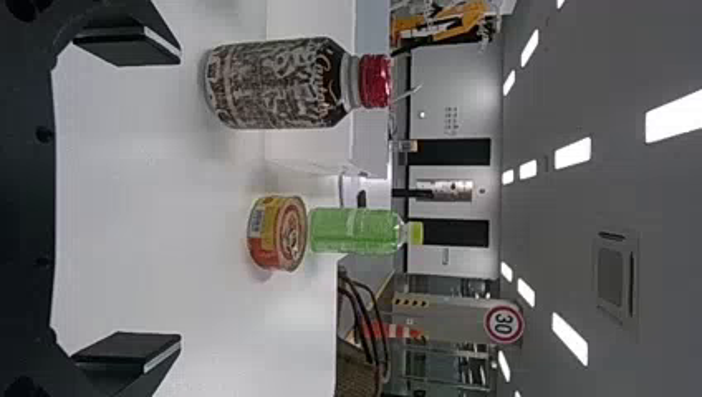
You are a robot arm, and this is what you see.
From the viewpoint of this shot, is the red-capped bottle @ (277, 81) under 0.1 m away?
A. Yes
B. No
B
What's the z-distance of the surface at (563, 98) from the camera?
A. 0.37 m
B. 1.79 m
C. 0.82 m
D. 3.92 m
D
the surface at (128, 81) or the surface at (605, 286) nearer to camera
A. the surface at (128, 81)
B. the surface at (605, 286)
A
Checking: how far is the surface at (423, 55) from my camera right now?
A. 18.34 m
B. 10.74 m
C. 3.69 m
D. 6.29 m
D
